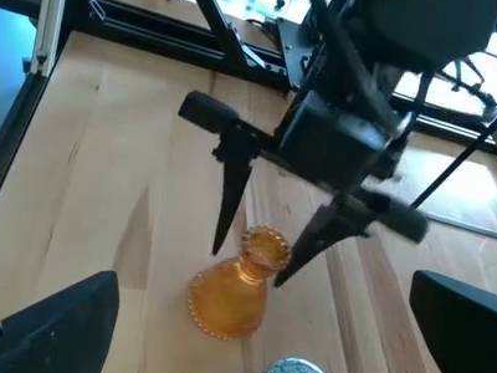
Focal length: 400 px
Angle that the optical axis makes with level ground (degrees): 43
